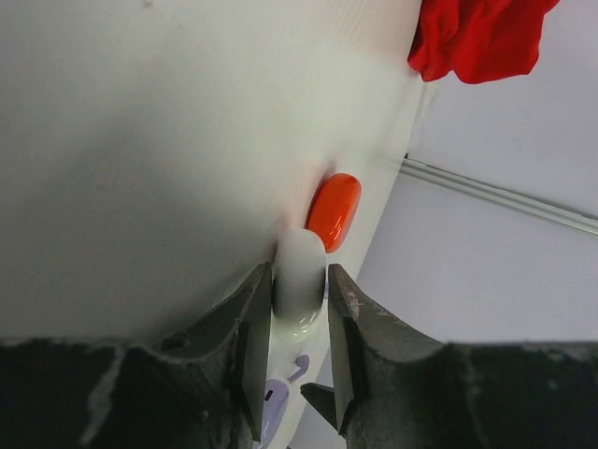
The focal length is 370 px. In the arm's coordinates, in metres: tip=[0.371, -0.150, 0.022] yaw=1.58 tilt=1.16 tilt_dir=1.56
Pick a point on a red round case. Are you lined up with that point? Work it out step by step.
Red round case: pixel (334, 210)
Spot straight below the gripper: (261, 256)
Gap right in the picture ~ 0.054 m
Gap up in the picture ~ -0.022 m (measured parallel to the ground, though from here the point appears above the landing spot)
Picture right, in the arm's axes = (cos(yaw), sin(yaw)) = (cos(1.58), sin(1.58)) = (-0.009, 1.000)
Picture up, in the arm's axes = (-sin(yaw), cos(yaw)) = (-1.000, -0.009)
Move = gap right * picture right + gap up * picture up = 0.054 * (-0.009, 1.000) + (-0.022) * (-1.000, -0.009) = (0.022, 0.054) m
Goal = tip + move = (0.371, -0.150) + (0.022, 0.054) = (0.393, -0.096) m
Length of the move = sqrt(0.022**2 + 0.054**2) = 0.058 m
Lined up (within 0.02 m)? 0.058 >= 0.02, so no
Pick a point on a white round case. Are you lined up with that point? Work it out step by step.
White round case: pixel (299, 281)
Spot straight below the gripper: (261, 256)
Gap right in the picture ~ -0.010 m (measured parallel to the ground, though from here the point appears right of the landing spot)
Gap up in the picture ~ 0.010 m (measured parallel to the ground, though from here the point appears below the landing spot)
Picture right, in the arm's axes = (cos(yaw), sin(yaw)) = (cos(1.58), sin(1.58)) = (-0.009, 1.000)
Picture up, in the arm's axes = (-sin(yaw), cos(yaw)) = (-1.000, -0.009)
Move = gap right * picture right + gap up * picture up = -0.010 * (-0.009, 1.000) + 0.010 * (-1.000, -0.009) = (-0.010, -0.010) m
Goal = tip + move = (0.371, -0.150) + (-0.010, -0.010) = (0.361, -0.160) m
Length of the move = sqrt((-0.010)**2 + (-0.010)**2) = 0.014 m
Lined up (within 0.02 m)? 0.014 < 0.02, so yes
